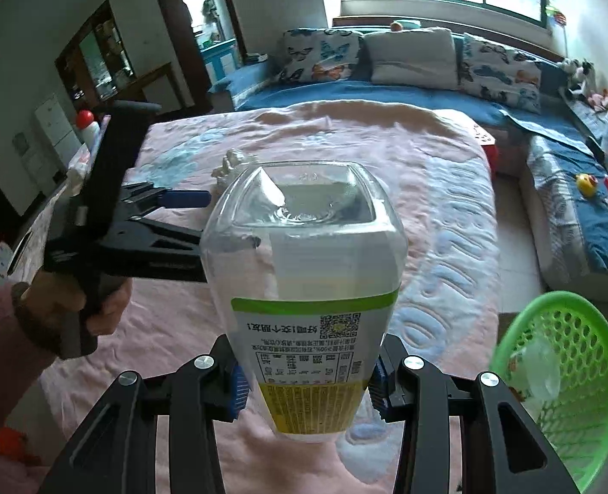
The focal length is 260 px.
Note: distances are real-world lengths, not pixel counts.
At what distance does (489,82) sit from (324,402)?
187.0 cm

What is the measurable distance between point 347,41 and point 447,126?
154.5cm

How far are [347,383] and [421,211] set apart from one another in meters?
0.239

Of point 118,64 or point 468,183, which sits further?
point 118,64

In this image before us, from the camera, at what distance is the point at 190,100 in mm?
2422

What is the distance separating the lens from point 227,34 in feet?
9.990

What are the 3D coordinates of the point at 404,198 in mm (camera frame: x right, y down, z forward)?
(115, -56, 285)

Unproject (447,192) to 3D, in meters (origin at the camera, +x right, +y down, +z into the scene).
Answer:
(0.173, -0.066, 0.281)

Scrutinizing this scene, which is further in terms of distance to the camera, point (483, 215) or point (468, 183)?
point (468, 183)

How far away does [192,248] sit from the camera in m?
0.153

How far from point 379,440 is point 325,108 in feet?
1.645

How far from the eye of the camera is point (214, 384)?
0.071 metres

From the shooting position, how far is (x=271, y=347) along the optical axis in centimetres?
6.5

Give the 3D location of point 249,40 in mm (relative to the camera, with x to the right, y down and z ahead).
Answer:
(-472, -1753, 1707)

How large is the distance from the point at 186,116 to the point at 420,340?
3167 millimetres

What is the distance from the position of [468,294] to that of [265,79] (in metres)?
1.893

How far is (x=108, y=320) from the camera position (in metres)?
0.163

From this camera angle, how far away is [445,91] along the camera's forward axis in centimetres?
124.5

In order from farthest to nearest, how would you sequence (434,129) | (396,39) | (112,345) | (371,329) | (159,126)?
1. (396,39)
2. (159,126)
3. (434,129)
4. (112,345)
5. (371,329)

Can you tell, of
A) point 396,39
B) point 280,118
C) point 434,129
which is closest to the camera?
point 434,129

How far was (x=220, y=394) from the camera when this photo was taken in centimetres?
6.7

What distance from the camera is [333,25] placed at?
5.194 feet

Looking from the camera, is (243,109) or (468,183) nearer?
(468,183)
